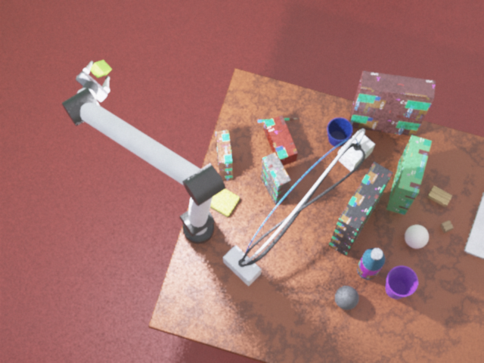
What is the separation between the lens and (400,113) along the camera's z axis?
2560 mm

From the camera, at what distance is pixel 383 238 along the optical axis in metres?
2.61

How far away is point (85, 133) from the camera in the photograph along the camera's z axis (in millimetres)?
3556

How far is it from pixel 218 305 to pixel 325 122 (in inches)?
24.98

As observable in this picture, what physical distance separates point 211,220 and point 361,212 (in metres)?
0.42

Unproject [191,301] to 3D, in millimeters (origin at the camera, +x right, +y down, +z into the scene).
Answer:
(-141, 336, 2548)

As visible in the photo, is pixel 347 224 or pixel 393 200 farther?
pixel 393 200

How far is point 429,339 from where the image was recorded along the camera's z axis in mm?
2517

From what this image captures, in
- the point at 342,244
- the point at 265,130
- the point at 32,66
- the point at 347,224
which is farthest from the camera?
the point at 32,66

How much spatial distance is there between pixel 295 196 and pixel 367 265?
0.33m

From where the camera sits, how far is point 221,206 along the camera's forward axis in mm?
2606

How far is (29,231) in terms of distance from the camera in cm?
343.0

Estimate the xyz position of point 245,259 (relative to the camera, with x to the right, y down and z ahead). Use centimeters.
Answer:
(0.9, 21.6, 252.4)

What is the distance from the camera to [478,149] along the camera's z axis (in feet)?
8.84

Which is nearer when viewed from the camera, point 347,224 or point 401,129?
point 347,224

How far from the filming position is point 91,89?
233.1cm

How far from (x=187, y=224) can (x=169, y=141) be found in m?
1.11
